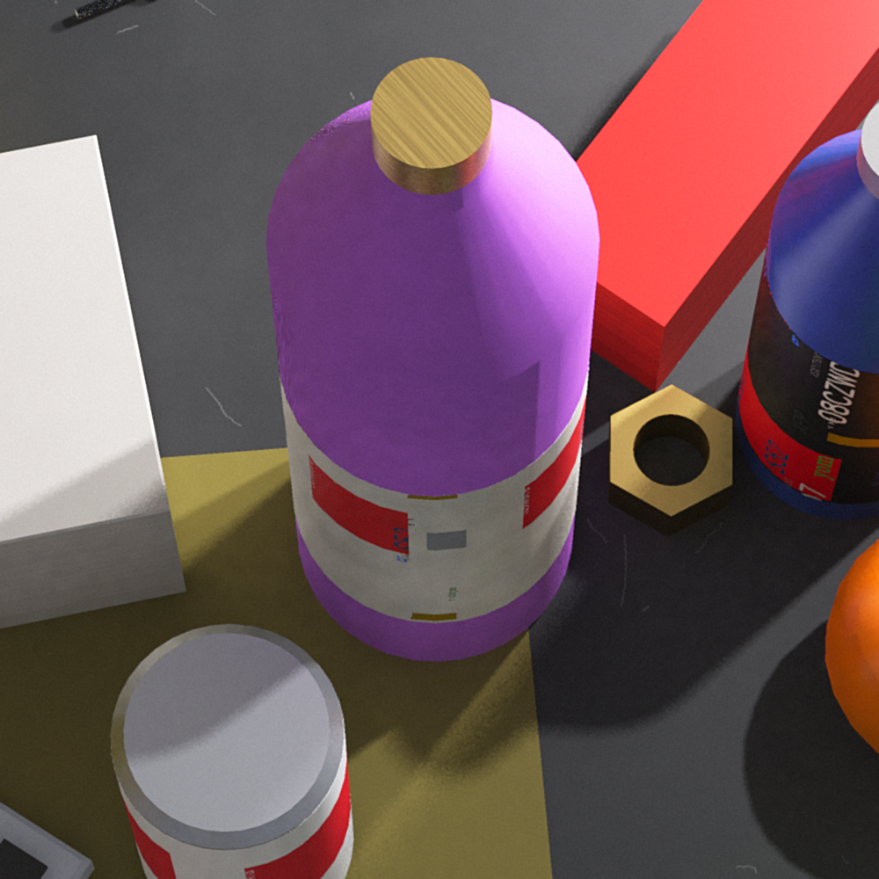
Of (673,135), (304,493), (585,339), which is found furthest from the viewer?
(673,135)

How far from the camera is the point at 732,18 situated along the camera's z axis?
1.251 m

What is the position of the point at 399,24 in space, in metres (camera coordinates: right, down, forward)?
(-0.013, -0.139, 1.314)

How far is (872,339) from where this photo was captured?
1.112 metres

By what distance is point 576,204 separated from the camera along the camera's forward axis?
1.024m

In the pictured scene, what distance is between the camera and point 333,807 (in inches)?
44.09

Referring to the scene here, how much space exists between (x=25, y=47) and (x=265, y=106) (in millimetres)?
84

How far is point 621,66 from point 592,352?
10.3 centimetres

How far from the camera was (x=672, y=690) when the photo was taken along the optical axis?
123.2 centimetres

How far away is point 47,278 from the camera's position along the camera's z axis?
47.09 inches

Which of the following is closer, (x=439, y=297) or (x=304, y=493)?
(x=439, y=297)

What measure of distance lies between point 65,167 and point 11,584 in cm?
13.0

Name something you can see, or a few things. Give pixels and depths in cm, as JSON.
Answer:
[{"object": "nut", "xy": [687, 426], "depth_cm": 124.9}, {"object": "can", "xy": [234, 759], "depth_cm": 109.7}]

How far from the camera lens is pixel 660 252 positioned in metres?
1.223

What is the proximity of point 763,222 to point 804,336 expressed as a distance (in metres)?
0.130

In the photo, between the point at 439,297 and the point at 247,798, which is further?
the point at 247,798

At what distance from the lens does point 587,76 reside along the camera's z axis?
130.7cm

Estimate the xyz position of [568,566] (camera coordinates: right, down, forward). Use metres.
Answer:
(0.041, 0.040, 1.246)
